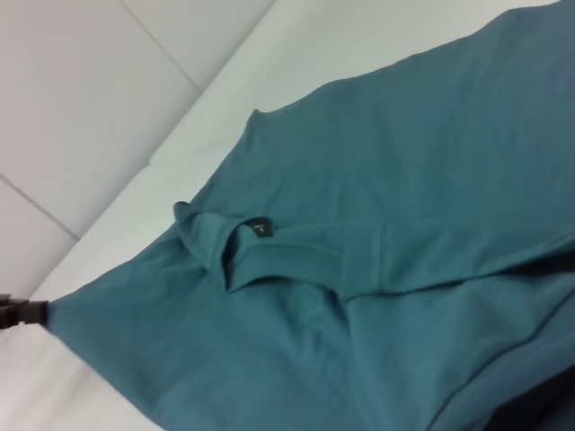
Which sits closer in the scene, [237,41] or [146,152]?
[146,152]

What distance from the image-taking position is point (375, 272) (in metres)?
0.361

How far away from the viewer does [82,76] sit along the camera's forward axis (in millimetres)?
938

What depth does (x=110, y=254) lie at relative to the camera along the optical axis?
76.3cm

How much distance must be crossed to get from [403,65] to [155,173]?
1.630 ft

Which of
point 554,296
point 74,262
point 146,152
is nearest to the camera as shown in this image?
point 554,296

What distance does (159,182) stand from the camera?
0.858m

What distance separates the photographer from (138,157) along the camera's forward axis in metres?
1.010

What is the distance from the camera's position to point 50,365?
0.617 meters

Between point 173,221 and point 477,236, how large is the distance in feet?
1.479

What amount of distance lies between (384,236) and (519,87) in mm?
156

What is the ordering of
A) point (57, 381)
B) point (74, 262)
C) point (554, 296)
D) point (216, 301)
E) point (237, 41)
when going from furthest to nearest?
point (237, 41) → point (74, 262) → point (57, 381) → point (216, 301) → point (554, 296)

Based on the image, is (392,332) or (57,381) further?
(57,381)

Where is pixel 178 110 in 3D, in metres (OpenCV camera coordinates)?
(-0.223, -0.210, 1.066)

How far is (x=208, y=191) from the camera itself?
24.48 inches

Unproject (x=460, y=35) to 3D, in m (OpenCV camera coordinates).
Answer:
(0.165, -0.180, 0.540)

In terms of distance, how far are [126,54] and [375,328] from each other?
32.96 inches

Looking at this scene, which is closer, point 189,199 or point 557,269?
point 557,269

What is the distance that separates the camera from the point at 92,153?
951 millimetres

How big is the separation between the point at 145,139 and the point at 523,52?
2.420 ft

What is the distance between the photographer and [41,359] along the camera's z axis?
64.9cm

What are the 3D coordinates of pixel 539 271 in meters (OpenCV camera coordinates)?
(0.132, 0.028, 0.293)

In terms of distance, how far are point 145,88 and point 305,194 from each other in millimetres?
629
